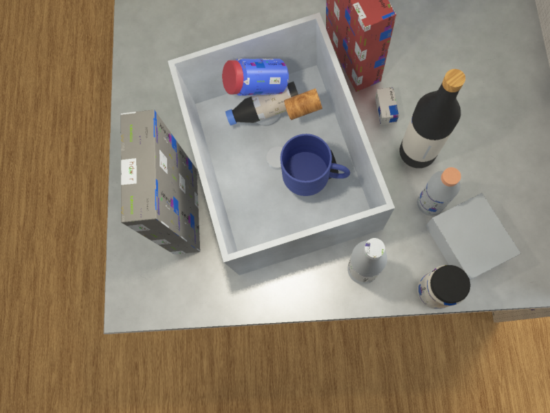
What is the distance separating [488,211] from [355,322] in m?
0.734

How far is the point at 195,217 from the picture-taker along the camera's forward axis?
102.4 centimetres

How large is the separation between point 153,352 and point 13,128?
963mm

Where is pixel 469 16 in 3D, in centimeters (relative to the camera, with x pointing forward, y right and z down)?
(112.0, 42.8, -41.7)

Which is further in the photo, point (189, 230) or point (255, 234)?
point (255, 234)

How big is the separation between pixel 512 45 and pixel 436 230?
0.461 meters

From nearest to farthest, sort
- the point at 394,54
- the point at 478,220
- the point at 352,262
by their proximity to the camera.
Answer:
the point at 352,262
the point at 478,220
the point at 394,54

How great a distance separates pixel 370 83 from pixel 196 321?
1.996ft

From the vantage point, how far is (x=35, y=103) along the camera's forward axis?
6.126 ft

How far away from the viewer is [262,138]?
3.560 ft

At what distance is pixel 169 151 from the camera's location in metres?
0.873

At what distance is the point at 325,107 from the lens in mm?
1091

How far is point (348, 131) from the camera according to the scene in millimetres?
989

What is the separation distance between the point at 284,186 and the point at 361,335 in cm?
71.1

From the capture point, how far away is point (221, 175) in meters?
1.072

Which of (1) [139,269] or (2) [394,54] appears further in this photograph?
(2) [394,54]

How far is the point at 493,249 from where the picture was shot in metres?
0.923

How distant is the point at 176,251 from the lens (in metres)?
1.012

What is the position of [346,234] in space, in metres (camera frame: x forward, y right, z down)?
(0.946, 0.132, 0.052)

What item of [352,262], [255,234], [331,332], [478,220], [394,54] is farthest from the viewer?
[331,332]

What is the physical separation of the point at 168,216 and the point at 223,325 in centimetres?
28.2

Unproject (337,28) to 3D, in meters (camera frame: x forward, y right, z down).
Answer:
(1.036, 0.126, -0.361)

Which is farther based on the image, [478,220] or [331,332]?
[331,332]
